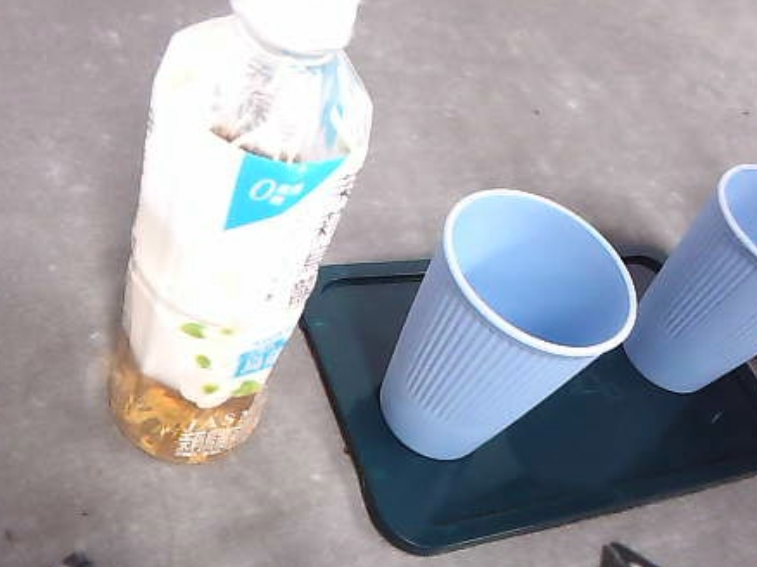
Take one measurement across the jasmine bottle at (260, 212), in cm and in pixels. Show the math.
True size ≈ 5.9 cm
Endpoints: (139, 194), (335, 224)
Apparent size = √((335 − 139)² + (224 − 194)²) = 198 px
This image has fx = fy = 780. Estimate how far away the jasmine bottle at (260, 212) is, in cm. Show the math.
Depth = focal length × true size ÷ apparent size = 780 × 5.9 ÷ 198 = 23.2 cm
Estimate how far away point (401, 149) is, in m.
0.496
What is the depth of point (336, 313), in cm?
39.9
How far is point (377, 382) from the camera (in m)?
0.383
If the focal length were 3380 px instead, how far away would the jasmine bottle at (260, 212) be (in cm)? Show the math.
Depth = focal length × true size ÷ apparent size = 3380 × 5.9 ÷ 198 = 100.7 cm
